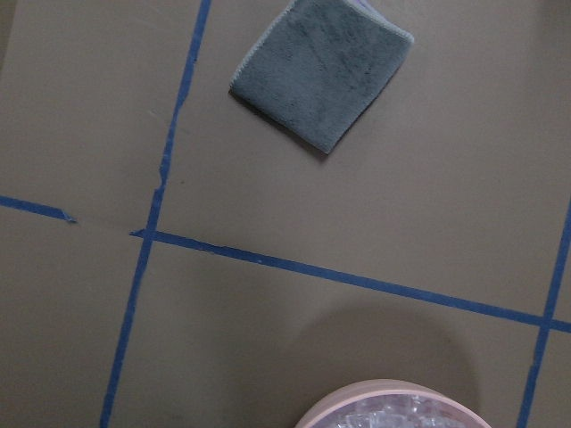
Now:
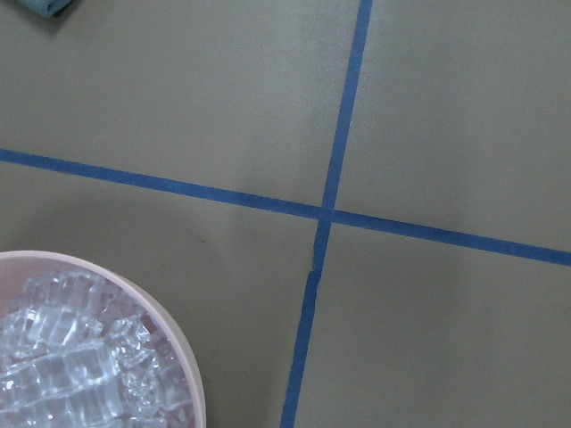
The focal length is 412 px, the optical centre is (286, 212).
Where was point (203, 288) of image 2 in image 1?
[450, 376]
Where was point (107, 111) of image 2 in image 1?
[371, 231]
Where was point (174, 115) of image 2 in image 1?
[427, 237]
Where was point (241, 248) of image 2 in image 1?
[479, 346]
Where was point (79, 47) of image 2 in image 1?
[346, 174]
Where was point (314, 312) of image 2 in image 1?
[533, 396]
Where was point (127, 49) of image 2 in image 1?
[387, 178]
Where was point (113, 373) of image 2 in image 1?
out of view
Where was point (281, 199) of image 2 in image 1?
[511, 309]
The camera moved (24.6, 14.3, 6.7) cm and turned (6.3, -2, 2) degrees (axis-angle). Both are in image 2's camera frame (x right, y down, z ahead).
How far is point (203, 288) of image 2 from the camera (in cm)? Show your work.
Match in image 1: (450, 376)
Lens distortion: small
Without the rotation = (450, 376) rotated by (-6.3, 2, -2) degrees = (483, 428)
Parallax in x = 483 - 203 = 280 px
Pixels from centre = 483 - 286 = 197 px
Depth = (focal length * move right - pixels from centre * move ahead) / parallax = (412 * 24.6 - 197 * 6.7) / 280 = (10135.2 - 1319.9) / 280 = 8815.3 / 280 = 31.5 cm
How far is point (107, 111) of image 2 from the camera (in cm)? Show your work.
Match in image 1: (371, 231)
Lens distortion: small
Without the rotation = (371, 231) rotated by (-6.3, 2, -2) degrees = (389, 274)
Parallax in x = 389 - 107 = 282 px
Pixels from centre = 389 - 286 = 103 px
Depth = (focal length * move right - pixels from centre * move ahead) / parallax = (412 * 24.6 - 103 * 6.7) / 282 = (10135.2 - 690.1) / 282 = 9445.1 / 282 = 33.5 cm
